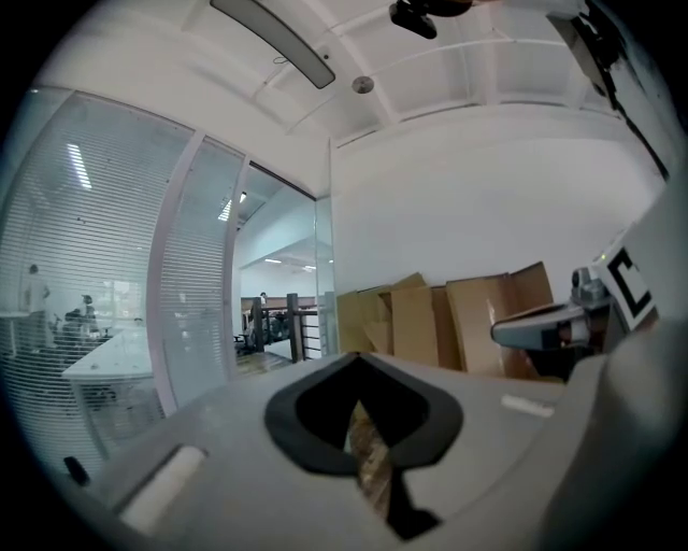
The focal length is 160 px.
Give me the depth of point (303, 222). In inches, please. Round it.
92 inches from the camera.

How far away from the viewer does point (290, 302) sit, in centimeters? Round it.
Maybe 239 centimeters.

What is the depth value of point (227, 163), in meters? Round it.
Somewhere near 0.83 meters.

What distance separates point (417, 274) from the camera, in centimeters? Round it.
It's roughly 122 centimeters from the lens.

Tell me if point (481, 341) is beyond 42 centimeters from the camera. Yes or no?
Yes

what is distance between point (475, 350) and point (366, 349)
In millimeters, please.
Just about 773 millimeters.

